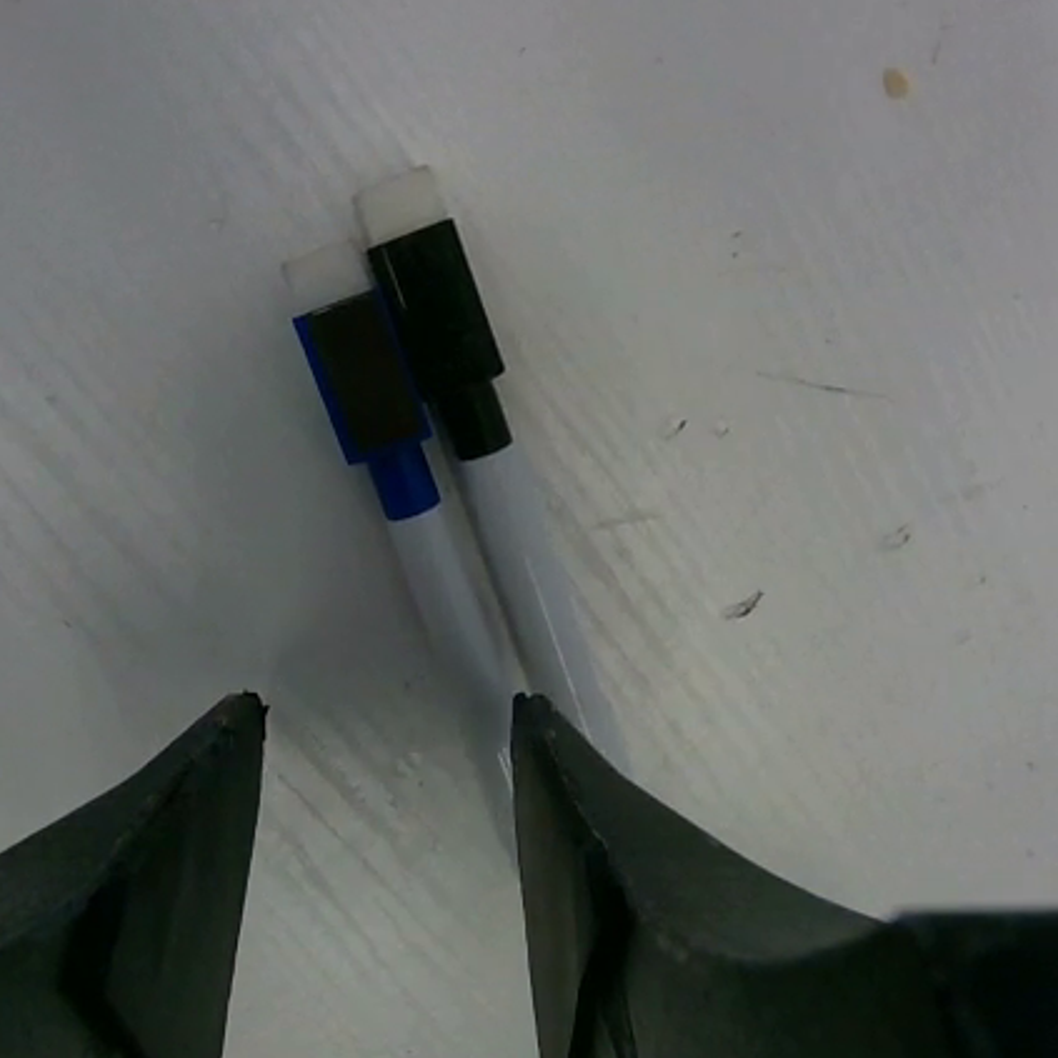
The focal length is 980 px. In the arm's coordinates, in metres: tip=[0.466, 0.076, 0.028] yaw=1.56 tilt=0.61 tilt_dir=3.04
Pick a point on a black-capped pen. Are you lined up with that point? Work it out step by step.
Black-capped pen: at (438, 311)
Where the gripper would land if lowered vertically: (397, 680)
Error right in the picture ≈ 0.005 m
Error up in the picture ≈ 0.059 m
Picture right, in the arm's axes = (cos(yaw), sin(yaw)) = (cos(1.56), sin(1.56)) = (0.011, 1.000)
Picture up, in the arm's axes = (-sin(yaw), cos(yaw)) = (-1.000, 0.011)
Move = error right × picture right + error up × picture up = 0.005 × (0.011, 1.000) + 0.059 × (-1.000, 0.011) = (-0.059, 0.006) m
Target = tip + move = (0.466, 0.076) + (-0.059, 0.006) = (0.407, 0.082) m
Distance to move = √((-0.059)² + 0.006²) = 0.059 m
Lined up (within 0.02 m)? 0.059 ≥ 0.02, so no
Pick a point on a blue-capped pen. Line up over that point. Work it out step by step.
Blue-capped pen: at (363, 386)
Where the gripper would land if lowered vertically: (397, 680)
Error right in the picture ≈ -0.006 m
Error up in the picture ≈ 0.049 m
Picture right, in the arm's axes = (cos(yaw), sin(yaw)) = (cos(1.56), sin(1.56)) = (0.011, 1.000)
Picture up, in the arm's axes = (-sin(yaw), cos(yaw)) = (-1.000, 0.011)
Move = error right × picture right + error up × picture up = -0.006 × (0.011, 1.000) + 0.049 × (-1.000, 0.011) = (-0.049, -0.005) m
Target = tip + move = (0.466, 0.076) + (-0.049, -0.005) = (0.417, 0.071) m
Distance to move = √((-0.049)² + (-0.005)²) = 0.049 m
Lined up before moving (within 0.02 m)? 0.049 ≥ 0.02, so no
